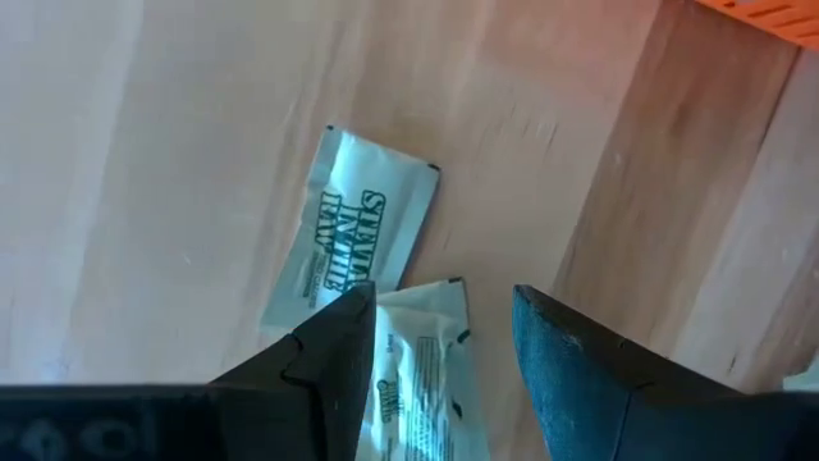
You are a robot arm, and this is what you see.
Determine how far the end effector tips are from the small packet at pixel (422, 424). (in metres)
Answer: It measures 0.039 m.
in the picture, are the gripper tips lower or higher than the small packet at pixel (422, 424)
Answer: In the picture, the gripper tips appear higher than the small packet at pixel (422, 424).
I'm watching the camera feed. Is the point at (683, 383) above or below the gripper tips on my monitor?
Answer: In the picture, the point at (683, 383) is below the gripper tips.
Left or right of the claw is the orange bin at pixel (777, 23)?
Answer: Right, as far as I can tell.
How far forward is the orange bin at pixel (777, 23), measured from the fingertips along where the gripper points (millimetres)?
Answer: The orange bin at pixel (777, 23): 24 mm.
